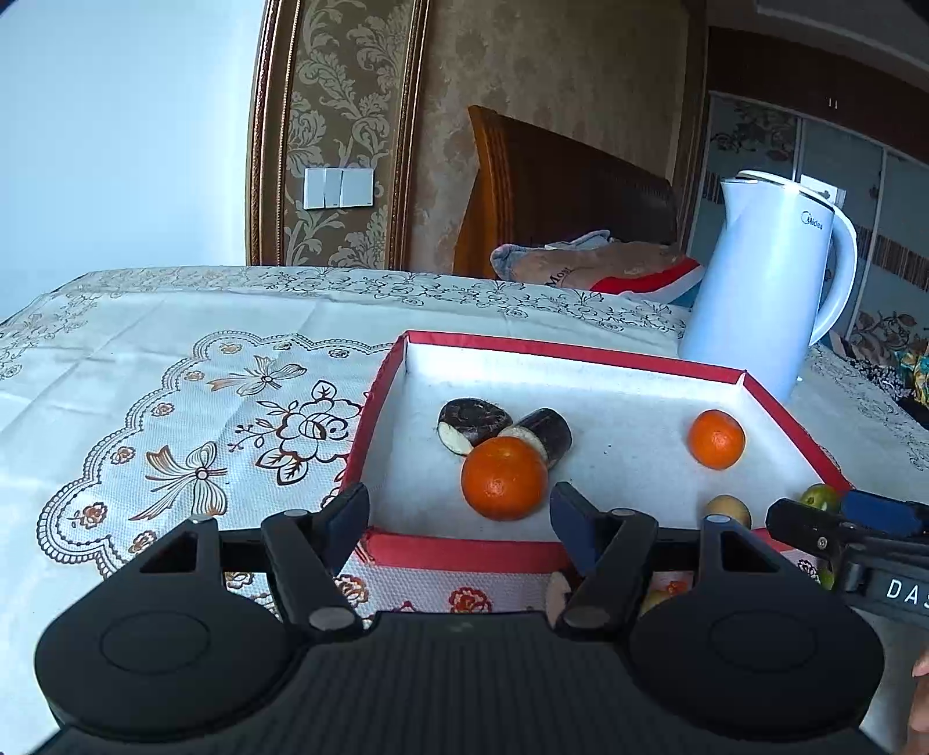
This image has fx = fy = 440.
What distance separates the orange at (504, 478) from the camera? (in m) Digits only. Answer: 0.203
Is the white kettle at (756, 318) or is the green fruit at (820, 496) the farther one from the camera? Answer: white kettle
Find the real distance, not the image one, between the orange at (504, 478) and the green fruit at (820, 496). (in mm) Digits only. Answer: 214
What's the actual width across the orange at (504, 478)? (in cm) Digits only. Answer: 4.2
